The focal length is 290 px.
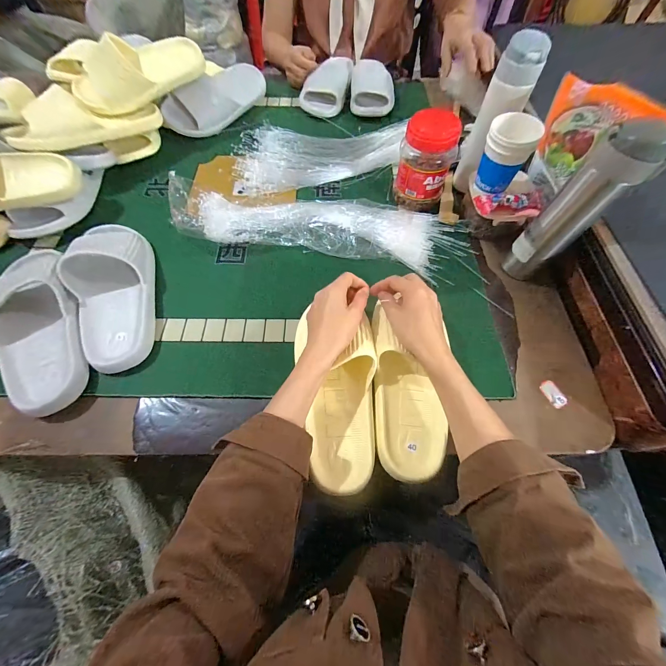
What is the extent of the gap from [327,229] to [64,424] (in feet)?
1.603

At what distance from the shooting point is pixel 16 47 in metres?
1.087

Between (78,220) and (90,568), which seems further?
(78,220)

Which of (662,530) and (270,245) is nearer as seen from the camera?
(270,245)

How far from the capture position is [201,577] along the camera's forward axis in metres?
0.224

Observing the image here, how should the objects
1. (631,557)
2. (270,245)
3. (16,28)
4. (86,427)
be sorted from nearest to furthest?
(86,427), (270,245), (631,557), (16,28)

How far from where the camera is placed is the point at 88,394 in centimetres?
40.5

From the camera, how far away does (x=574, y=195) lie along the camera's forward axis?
38.7 centimetres

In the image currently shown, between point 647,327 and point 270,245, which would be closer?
point 647,327

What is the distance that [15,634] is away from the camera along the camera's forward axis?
34.3 cm

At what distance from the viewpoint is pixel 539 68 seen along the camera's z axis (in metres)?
0.433

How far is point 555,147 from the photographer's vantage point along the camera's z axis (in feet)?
1.492

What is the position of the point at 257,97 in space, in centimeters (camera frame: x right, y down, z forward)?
(-19.1, -59.3, 74.1)

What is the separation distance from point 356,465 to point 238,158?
0.604 metres

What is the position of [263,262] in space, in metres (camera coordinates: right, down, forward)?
(-0.123, -0.125, 0.522)

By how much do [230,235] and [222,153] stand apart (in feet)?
1.112

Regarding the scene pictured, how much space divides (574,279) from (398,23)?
39.02 inches

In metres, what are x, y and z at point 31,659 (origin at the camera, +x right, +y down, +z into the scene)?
(-0.351, 0.380, 0.343)

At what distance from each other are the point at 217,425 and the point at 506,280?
51.0cm

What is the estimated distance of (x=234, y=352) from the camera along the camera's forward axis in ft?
1.415

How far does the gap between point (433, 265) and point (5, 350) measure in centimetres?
65.2

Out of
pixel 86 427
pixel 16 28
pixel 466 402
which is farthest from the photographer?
pixel 16 28

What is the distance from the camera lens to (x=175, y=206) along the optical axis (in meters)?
0.483
